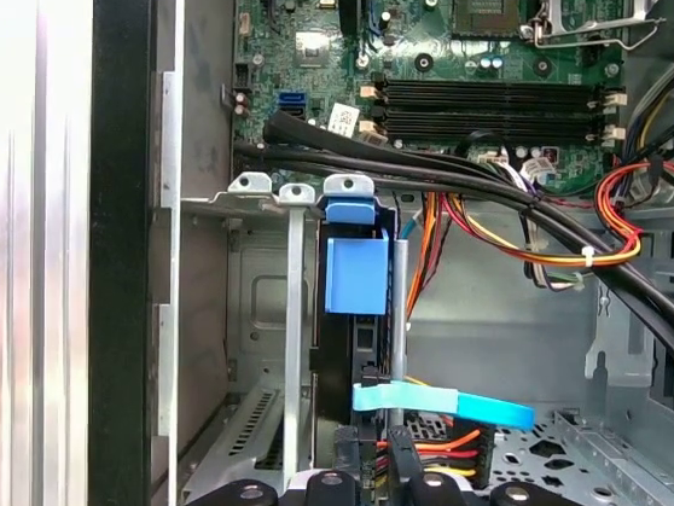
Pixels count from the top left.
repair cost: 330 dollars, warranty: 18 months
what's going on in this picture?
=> a gripper is reaching into an open metal computer case with a green circuit board, bundles of cables and some blue plastic parts.
Please report the distance between the lens and the point seen at (356, 277). In cm, please. Roughly is fine.
=> 17 cm
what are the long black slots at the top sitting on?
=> they're on the green circuit board.
The point seen at (356, 277) is how far from the surface at (435, 329)? In cm, please. Roughly is fine.
=> 17 cm
which one is more distant the surface at (164, 323) or the surface at (285, 108)
=> the surface at (285, 108)
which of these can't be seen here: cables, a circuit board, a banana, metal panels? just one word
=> banana
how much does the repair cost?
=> the repair costs 330 dollars.
